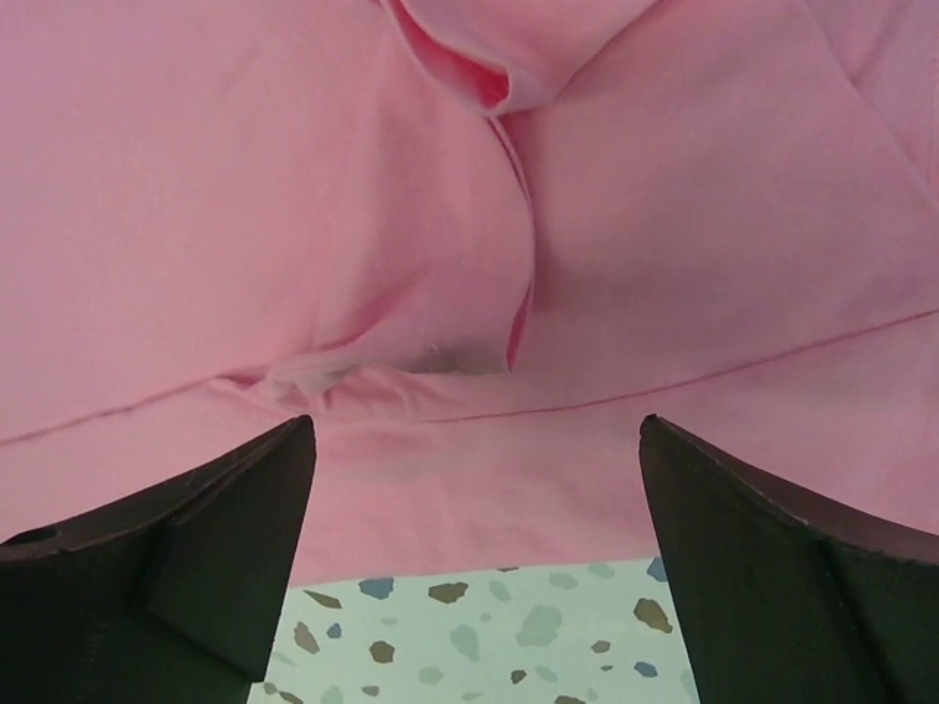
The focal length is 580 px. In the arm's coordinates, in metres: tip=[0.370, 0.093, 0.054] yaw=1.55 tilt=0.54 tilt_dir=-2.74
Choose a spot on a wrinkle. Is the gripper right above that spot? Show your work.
Wrinkle: pixel (517, 301)
Going straight down, the gripper lands at: (508, 368)
Offset right in the picture ~ 0.003 m
Offset up in the picture ~ 0.022 m
Picture right, in the arm's axes = (cos(yaw), sin(yaw)) = (cos(1.55), sin(1.55)) = (0.021, 1.000)
Picture up, in the arm's axes = (-sin(yaw), cos(yaw)) = (-1.000, 0.021)
Move = offset right * picture right + offset up * picture up = 0.003 * (0.021, 1.000) + 0.022 * (-1.000, 0.021) = (-0.022, 0.003) m
Goal = tip + move = (0.370, 0.093) + (-0.022, 0.003) = (0.348, 0.096) m
Distance to move = sqrt((-0.022)**2 + 0.003**2) = 0.022 m
Lined up (within 0.02 m)? 0.022 >= 0.02, so no
